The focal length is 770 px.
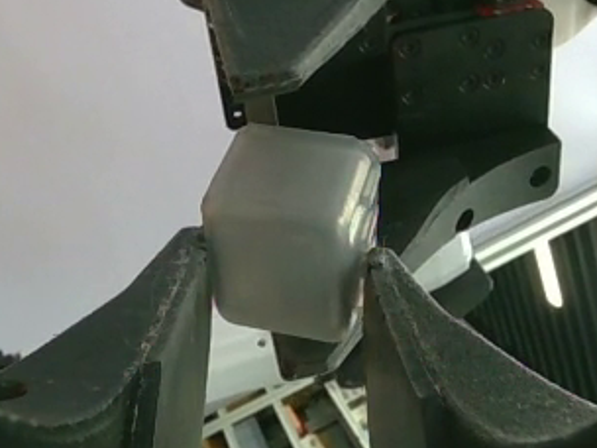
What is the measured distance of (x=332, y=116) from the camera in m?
0.240

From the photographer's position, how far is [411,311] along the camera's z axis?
0.108 m

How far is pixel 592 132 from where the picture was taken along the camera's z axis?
93.5 cm

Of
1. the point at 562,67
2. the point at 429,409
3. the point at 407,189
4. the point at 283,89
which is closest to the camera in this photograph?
the point at 429,409

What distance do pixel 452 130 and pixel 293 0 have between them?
10.3 centimetres

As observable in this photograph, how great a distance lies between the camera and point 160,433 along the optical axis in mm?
76

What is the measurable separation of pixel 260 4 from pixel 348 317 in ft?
0.202

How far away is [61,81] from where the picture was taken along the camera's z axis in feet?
2.334

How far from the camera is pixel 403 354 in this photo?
0.093m

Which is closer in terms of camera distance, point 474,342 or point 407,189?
point 474,342

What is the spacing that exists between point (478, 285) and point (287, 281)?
1.397ft

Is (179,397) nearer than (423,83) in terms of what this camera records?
Yes

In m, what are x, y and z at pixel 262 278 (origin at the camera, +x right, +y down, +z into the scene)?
(-0.006, 0.009, 0.132)

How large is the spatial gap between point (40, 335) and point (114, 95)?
0.872 ft

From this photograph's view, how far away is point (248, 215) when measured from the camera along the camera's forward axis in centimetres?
12.7

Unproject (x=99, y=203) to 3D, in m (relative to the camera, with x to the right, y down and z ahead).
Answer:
(-0.200, -0.021, 0.769)

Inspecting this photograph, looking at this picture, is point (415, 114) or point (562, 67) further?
point (562, 67)

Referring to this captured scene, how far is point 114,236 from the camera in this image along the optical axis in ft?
2.589

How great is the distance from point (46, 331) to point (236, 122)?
63.4 cm

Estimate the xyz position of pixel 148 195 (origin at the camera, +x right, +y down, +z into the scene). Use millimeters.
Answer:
(-153, -30, 782)

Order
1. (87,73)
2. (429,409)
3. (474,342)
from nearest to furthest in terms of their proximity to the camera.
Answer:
(429,409), (474,342), (87,73)

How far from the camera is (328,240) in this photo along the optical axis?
0.124 metres

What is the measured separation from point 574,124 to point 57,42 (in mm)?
600
